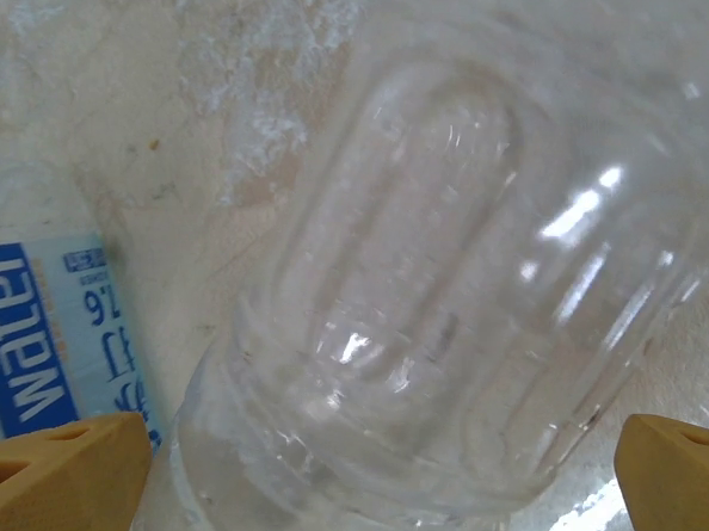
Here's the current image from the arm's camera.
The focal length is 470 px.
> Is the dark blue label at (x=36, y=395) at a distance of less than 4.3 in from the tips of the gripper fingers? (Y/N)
Y
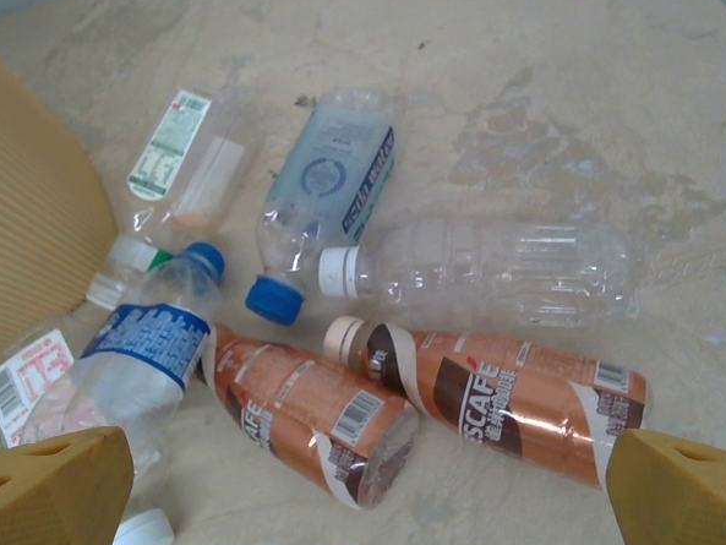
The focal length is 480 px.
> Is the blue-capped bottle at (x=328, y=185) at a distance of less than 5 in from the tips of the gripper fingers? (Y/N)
N
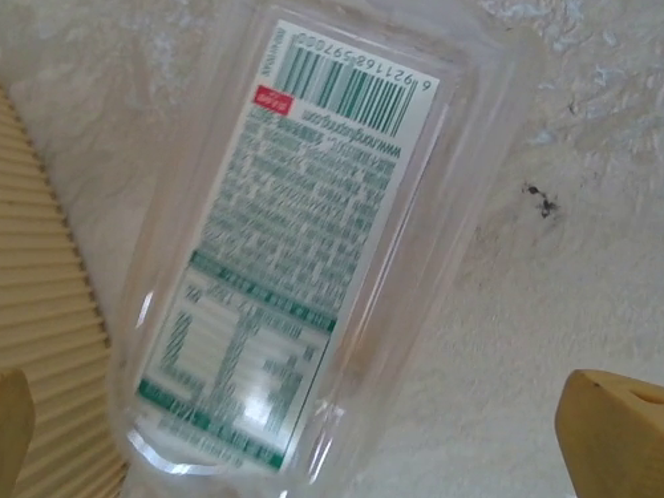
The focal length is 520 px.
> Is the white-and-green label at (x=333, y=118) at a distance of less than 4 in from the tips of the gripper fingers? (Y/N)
Y
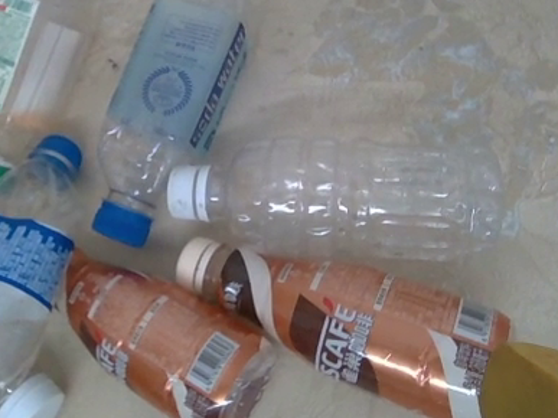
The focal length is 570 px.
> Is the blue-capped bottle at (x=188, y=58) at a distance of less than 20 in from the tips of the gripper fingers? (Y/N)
Y
